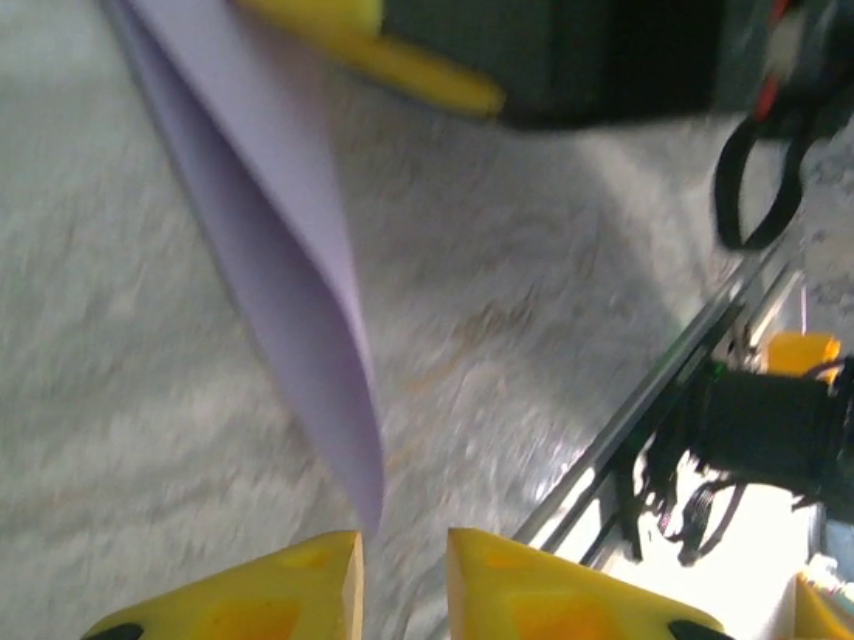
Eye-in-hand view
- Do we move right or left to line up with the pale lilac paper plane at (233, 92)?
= left
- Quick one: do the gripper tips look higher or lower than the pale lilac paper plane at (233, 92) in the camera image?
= lower
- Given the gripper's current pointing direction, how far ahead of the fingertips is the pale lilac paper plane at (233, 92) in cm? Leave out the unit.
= 7.2
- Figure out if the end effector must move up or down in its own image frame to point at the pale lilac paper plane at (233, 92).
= up
